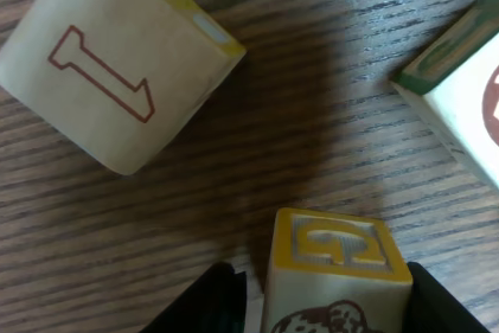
If this photo were cut into a left photo and a right photo, which one, right or left, would the wooden cube seen at (339, 277) mostly be missing from?
left

To drag a cursor across this photo from the wooden cube seen at (339, 277) to the small cube seen at (115, 58), which way would you move the mouse, right or left?
left

